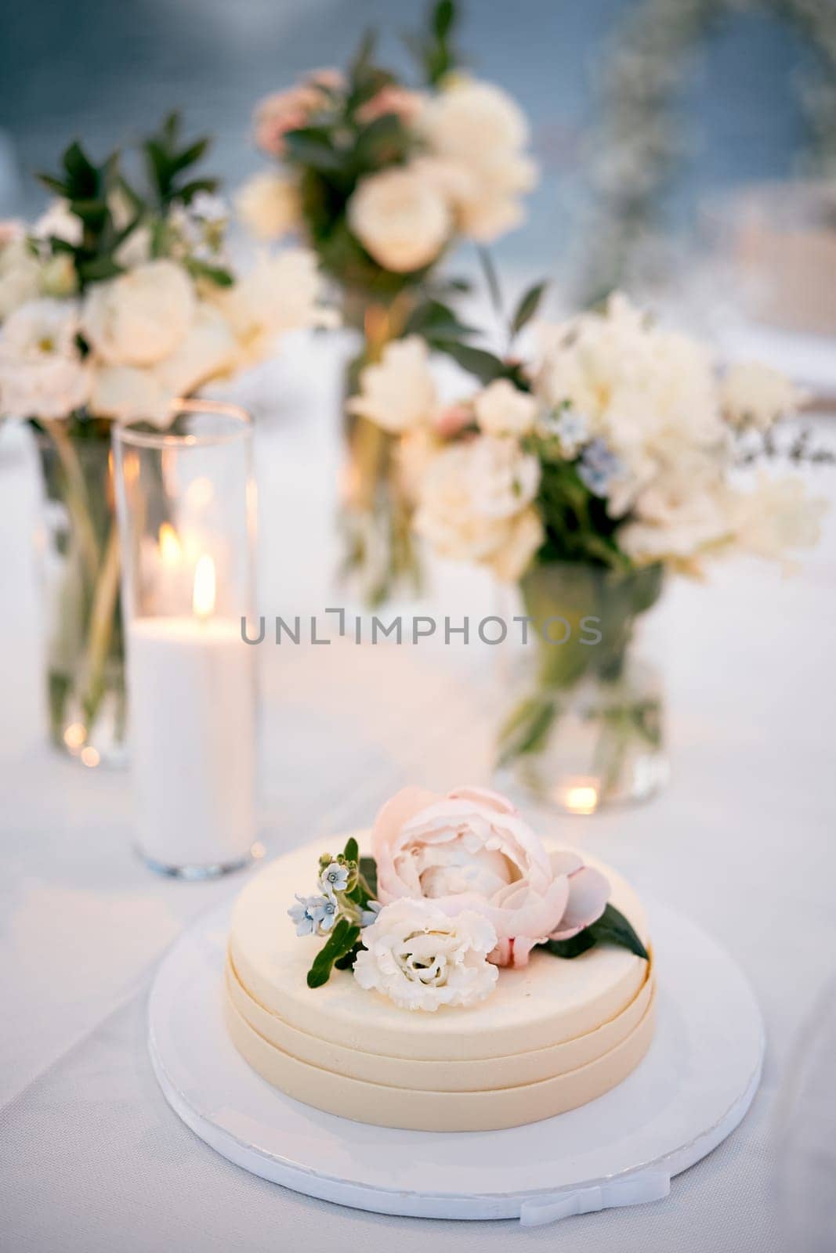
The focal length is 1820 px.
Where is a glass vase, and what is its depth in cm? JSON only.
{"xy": [83, 594], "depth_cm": 123.0}
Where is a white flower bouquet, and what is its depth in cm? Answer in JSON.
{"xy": [591, 514], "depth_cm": 114.5}
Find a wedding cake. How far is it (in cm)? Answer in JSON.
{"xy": [440, 973], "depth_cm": 83.5}
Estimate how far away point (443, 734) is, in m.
1.314
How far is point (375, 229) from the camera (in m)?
1.410
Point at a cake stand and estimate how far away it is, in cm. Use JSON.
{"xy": [474, 1163], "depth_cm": 82.1}
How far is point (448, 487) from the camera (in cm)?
115.3
